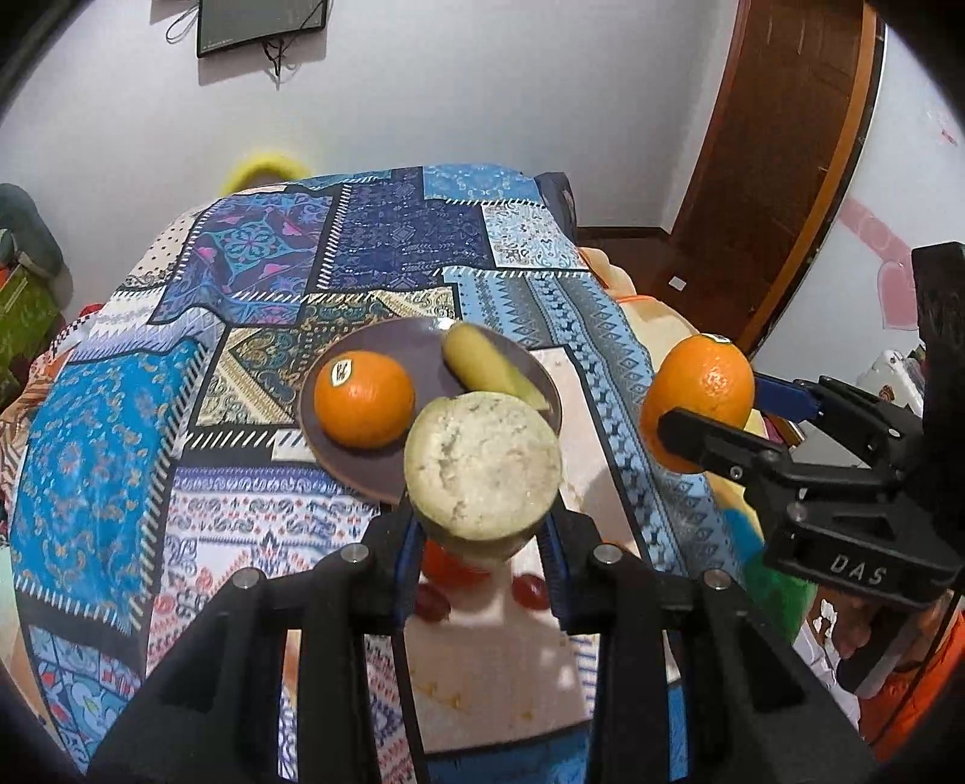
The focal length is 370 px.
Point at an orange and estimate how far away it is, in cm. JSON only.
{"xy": [363, 390], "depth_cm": 21.0}
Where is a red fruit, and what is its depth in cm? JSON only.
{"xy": [531, 594], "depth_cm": 18.7}
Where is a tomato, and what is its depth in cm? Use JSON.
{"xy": [447, 570], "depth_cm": 17.8}
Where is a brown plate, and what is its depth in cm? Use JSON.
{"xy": [414, 341], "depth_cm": 31.7}
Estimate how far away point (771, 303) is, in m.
0.94
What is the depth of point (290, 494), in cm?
21.2
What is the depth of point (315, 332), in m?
0.33
